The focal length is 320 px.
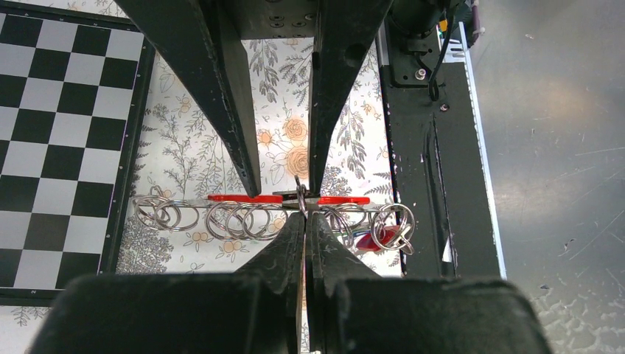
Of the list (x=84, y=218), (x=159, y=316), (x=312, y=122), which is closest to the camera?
(x=159, y=316)

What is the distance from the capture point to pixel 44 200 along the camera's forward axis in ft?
1.036

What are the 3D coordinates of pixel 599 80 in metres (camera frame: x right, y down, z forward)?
(0.419, -0.147, 0.461)

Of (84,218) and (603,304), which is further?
(603,304)

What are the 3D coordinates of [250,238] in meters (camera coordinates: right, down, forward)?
(-0.070, 0.064, 0.350)

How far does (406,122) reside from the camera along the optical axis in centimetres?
40.6

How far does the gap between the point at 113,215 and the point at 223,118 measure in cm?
27.2

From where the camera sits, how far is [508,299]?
3.2 centimetres

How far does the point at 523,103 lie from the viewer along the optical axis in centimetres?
43.6

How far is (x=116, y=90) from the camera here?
347mm

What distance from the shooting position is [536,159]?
421 millimetres

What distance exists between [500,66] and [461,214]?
0.223m

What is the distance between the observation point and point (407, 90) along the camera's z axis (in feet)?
1.363

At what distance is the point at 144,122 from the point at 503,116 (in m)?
0.458

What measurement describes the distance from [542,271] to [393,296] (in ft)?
1.526

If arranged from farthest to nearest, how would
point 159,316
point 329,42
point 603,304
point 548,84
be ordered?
1. point 548,84
2. point 603,304
3. point 329,42
4. point 159,316

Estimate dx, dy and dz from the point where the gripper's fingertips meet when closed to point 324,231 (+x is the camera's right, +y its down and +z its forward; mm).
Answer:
(6, 0, -36)

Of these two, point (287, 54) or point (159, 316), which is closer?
point (159, 316)

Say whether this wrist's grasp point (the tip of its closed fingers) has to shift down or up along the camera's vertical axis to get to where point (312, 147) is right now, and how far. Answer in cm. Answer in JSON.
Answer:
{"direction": "up", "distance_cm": 3.3}

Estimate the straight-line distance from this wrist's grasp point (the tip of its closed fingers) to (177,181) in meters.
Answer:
0.257

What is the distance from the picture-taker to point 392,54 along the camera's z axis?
1.355 ft

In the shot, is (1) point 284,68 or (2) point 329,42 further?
(1) point 284,68

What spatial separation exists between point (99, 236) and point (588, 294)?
0.573 metres

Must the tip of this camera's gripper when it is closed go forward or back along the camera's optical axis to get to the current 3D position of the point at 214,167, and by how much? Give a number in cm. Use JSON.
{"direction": "forward", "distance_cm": 21.6}

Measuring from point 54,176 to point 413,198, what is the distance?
39.6cm

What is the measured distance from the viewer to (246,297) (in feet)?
0.107

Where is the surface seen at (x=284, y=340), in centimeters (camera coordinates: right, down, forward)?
(-0.5, 2.9, 5.8)
